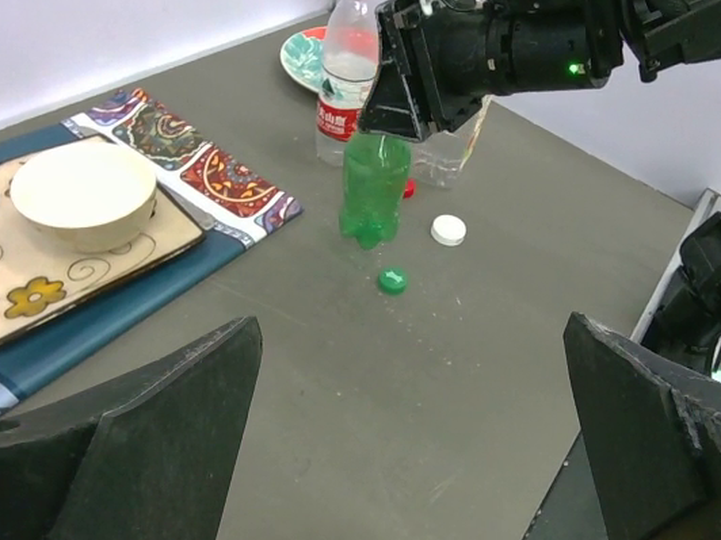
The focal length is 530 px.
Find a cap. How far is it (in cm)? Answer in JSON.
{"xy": [449, 229], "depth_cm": 62.2}
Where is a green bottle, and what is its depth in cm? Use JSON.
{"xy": [377, 164], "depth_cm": 46.3}
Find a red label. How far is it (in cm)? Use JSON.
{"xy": [338, 123], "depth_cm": 61.7}
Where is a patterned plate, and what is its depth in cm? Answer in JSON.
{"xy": [301, 49], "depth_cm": 81.3}
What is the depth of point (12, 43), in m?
0.602
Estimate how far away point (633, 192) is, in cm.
76.1
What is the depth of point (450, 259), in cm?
60.6
